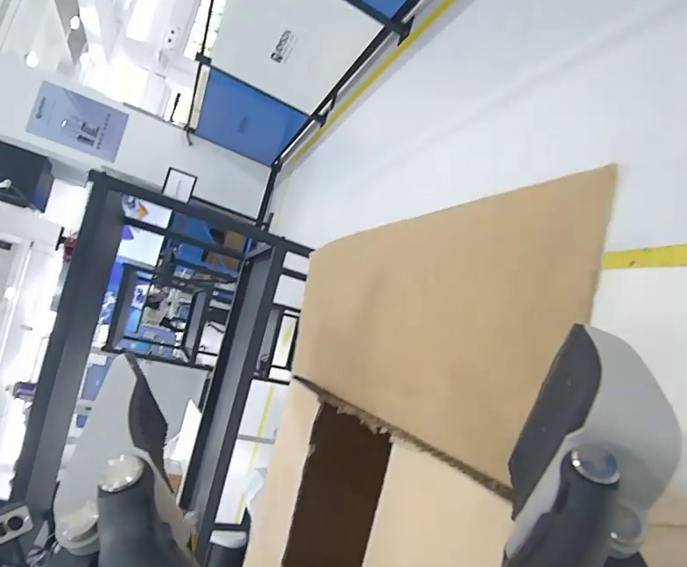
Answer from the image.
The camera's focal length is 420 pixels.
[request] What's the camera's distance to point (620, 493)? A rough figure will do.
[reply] It's about 7 cm away.
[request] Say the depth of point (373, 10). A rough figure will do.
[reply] Somewhere near 267 cm.
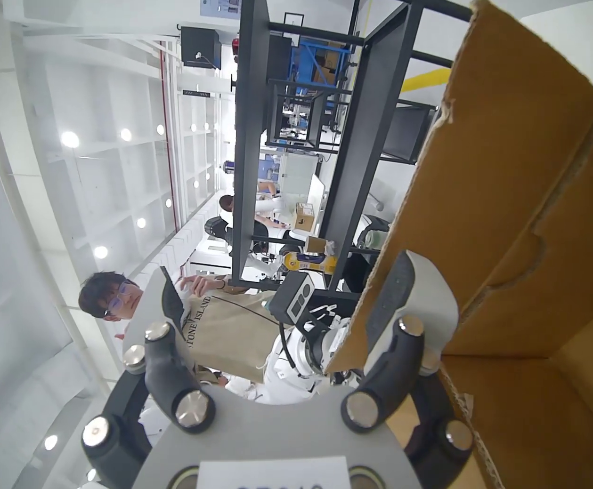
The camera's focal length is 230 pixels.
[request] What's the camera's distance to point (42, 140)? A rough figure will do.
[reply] It's about 254 cm away.
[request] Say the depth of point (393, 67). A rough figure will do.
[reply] Somewhere near 50 cm.
